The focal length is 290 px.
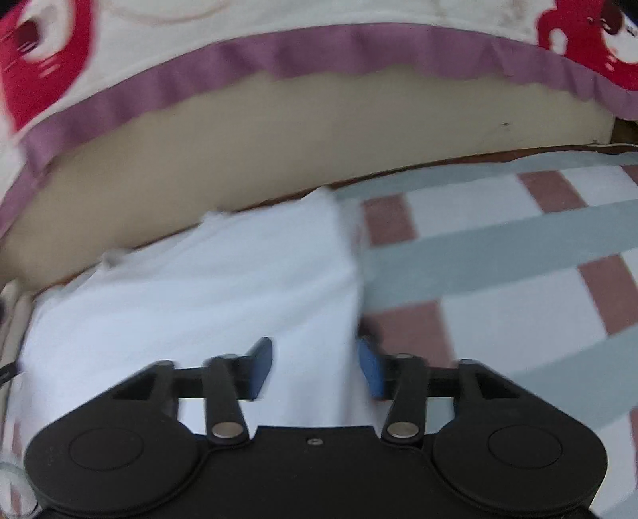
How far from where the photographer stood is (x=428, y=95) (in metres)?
0.249

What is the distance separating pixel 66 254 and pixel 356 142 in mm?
498

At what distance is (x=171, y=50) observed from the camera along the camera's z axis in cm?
18.9

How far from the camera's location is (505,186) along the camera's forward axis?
10.46 inches

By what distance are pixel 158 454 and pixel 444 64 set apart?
31.1 centimetres

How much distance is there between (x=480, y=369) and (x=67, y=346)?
1.524 feet

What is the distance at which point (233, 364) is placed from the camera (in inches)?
3.83

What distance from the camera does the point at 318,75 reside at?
234 millimetres

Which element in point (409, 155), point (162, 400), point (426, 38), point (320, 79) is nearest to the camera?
point (162, 400)

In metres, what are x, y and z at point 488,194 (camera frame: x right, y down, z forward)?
(0.189, -0.088, 0.265)

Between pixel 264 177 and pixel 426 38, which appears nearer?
pixel 426 38

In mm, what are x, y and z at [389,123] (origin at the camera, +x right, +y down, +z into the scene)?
(84, -164, 279)

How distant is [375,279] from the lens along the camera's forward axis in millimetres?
246

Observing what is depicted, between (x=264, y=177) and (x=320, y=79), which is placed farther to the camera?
(x=264, y=177)

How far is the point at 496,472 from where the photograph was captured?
38 mm

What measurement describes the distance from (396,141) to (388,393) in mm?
286

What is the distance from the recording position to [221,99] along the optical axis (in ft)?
0.809

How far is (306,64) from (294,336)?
23.7 cm

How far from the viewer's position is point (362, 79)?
0.239 meters

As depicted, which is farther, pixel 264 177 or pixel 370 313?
pixel 264 177

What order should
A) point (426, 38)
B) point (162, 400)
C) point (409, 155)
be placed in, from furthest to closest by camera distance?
point (409, 155) > point (426, 38) > point (162, 400)

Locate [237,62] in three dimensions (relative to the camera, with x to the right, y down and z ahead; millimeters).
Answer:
(-67, -194, 210)

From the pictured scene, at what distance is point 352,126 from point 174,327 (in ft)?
0.907
